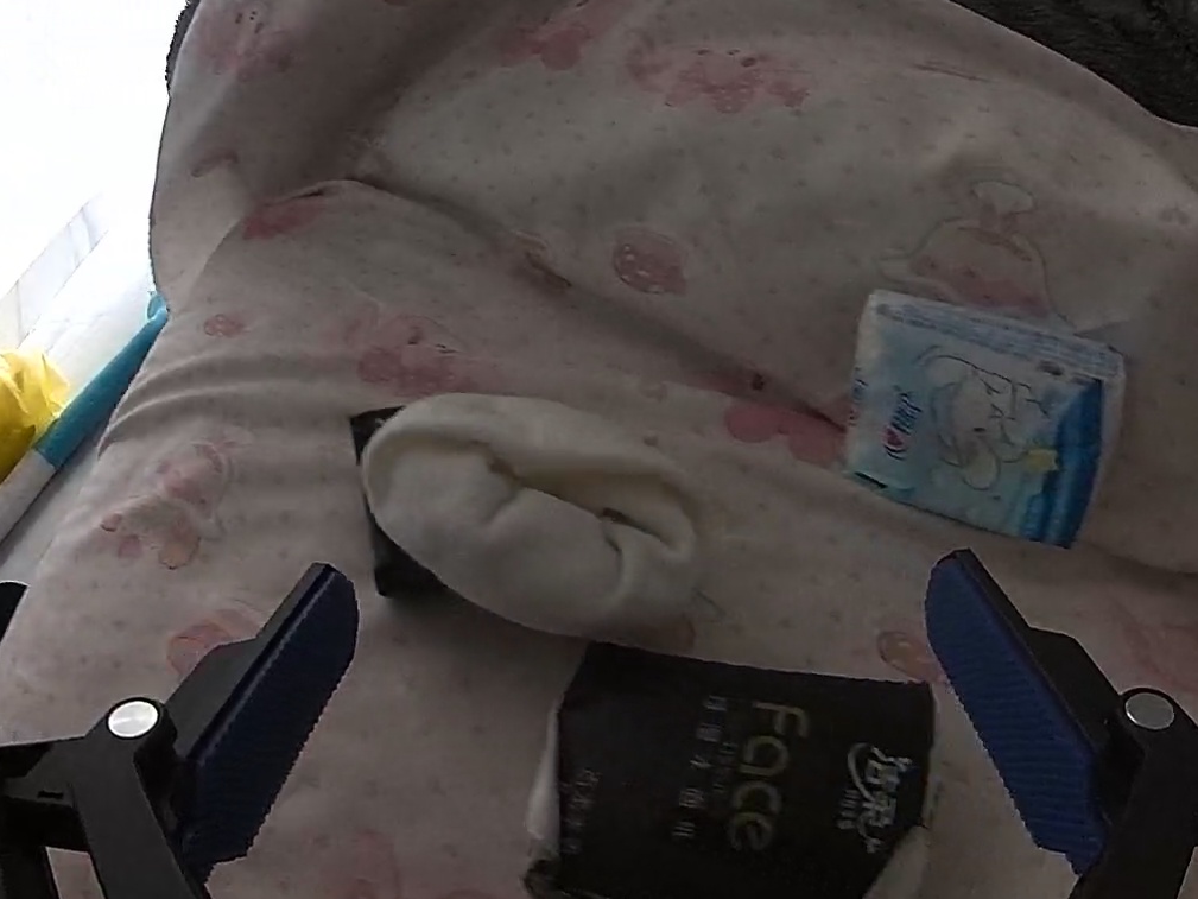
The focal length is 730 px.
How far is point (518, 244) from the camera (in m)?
0.279
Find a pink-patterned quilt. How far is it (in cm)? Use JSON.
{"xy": [642, 125], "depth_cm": 24.1}
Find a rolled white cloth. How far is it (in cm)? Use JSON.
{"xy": [536, 505], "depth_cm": 14.0}
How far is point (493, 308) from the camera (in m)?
0.270
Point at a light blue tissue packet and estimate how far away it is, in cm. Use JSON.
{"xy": [987, 434], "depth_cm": 17.2}
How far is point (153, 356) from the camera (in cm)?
26.7
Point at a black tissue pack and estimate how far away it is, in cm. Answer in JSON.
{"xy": [737, 814], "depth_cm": 10.8}
